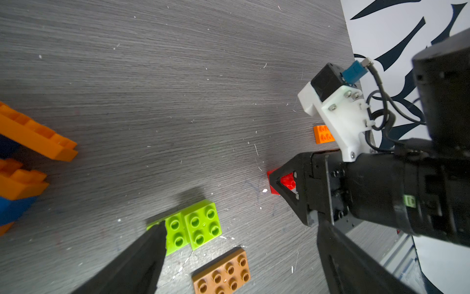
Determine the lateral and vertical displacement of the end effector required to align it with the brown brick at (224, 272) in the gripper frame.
left: 16 millimeters; down: 115 millimeters

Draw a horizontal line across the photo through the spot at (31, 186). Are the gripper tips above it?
no

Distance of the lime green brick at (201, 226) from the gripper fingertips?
about 77 millimeters

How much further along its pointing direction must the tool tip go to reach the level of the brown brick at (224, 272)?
about 39 millimeters

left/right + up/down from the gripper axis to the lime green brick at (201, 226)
left: 36 millimeters; down: 52 millimeters

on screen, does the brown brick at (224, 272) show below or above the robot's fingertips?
below

